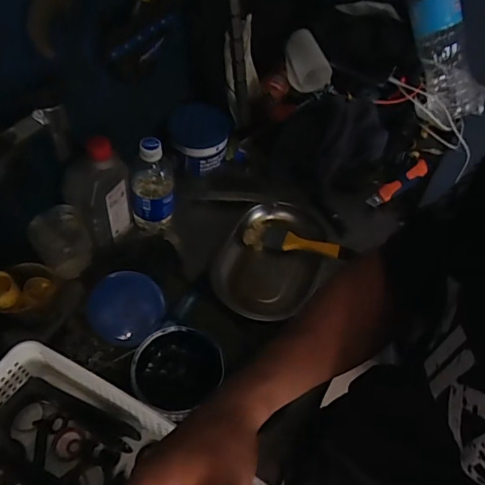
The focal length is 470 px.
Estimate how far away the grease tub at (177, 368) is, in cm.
54.6
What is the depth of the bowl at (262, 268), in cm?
71.0
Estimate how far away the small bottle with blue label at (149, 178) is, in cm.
66.5
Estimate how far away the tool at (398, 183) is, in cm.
80.5
